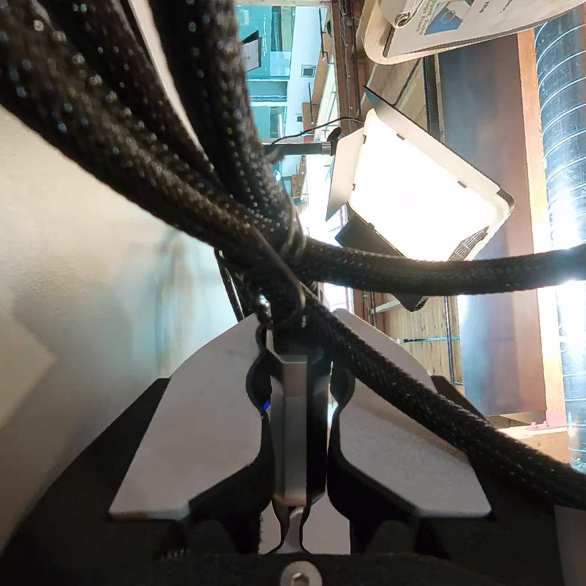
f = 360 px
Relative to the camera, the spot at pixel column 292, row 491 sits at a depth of 99 millimeters.
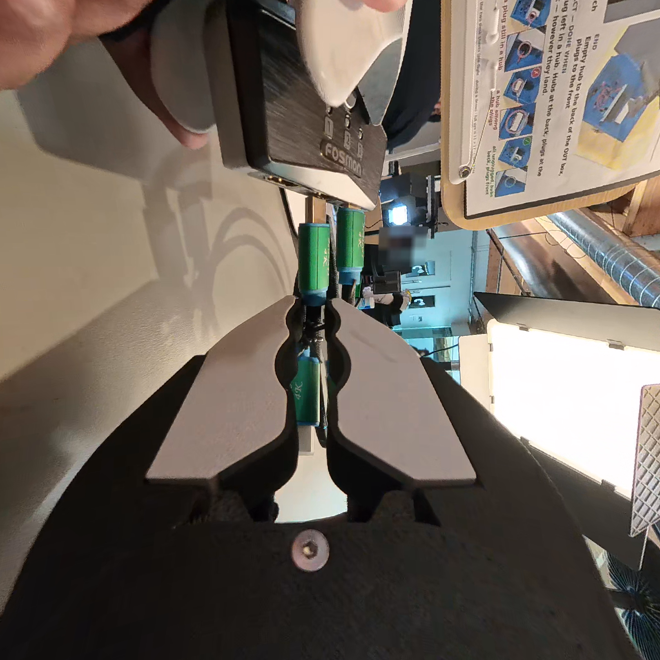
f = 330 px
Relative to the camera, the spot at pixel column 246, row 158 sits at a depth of 85 millimeters.
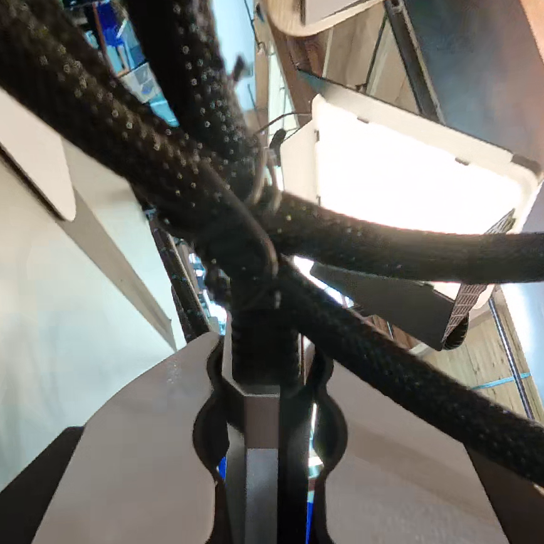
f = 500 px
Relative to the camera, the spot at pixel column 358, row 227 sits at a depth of 81 millimeters.
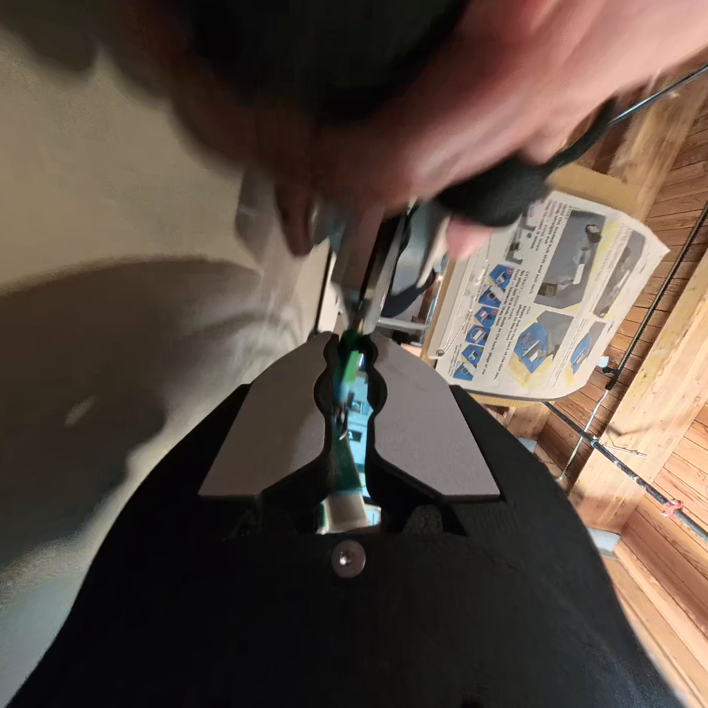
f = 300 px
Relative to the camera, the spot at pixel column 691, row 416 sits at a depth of 1970 millimeters.
